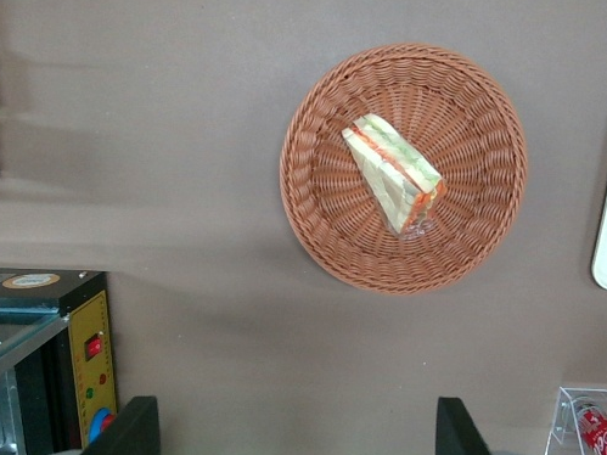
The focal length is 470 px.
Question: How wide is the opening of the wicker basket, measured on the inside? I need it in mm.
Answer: 276

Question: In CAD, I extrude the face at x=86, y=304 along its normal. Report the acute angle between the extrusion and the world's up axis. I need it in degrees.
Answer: 89

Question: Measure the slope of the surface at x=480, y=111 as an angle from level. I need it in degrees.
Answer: 51

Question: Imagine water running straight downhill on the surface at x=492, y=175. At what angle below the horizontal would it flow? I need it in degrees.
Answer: 46

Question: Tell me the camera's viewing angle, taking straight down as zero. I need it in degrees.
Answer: 11

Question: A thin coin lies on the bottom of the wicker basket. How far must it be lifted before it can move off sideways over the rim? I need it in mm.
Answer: 43

